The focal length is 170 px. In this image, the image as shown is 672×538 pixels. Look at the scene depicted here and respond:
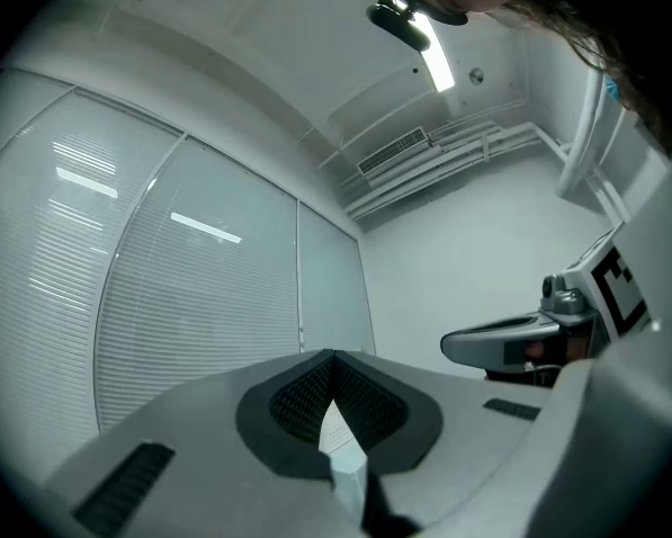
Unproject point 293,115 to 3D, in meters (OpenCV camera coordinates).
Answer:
(-0.522, -1.914, 1.656)

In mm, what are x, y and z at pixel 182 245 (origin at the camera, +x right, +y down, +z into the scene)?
(-748, -116, 660)

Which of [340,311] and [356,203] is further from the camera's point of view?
[356,203]

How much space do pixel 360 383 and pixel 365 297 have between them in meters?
1.949

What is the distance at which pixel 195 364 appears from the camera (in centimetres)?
55.1

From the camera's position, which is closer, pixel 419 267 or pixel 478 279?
pixel 478 279

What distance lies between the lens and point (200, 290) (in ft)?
2.242

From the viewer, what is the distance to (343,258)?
1.871 meters

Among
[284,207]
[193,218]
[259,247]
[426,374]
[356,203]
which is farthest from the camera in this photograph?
[356,203]

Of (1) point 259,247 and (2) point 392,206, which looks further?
(2) point 392,206

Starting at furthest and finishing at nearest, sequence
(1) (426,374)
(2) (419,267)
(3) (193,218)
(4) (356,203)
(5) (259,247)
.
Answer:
(4) (356,203) → (2) (419,267) → (5) (259,247) → (3) (193,218) → (1) (426,374)

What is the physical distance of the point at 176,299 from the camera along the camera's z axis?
0.577 m

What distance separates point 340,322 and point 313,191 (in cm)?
141.7

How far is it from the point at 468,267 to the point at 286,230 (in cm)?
182.1

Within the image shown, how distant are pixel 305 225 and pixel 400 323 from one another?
143.4cm

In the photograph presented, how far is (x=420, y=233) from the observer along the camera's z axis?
6.500ft

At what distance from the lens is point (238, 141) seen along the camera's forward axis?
3.642 feet

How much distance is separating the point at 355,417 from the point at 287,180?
1.766 m

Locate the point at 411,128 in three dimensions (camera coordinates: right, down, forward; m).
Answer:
(1.015, -1.886, 1.801)

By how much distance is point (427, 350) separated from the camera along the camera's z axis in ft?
4.975

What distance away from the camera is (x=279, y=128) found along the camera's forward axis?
1.669 m

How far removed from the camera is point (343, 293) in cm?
164.6

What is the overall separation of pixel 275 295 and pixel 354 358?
40.22 inches
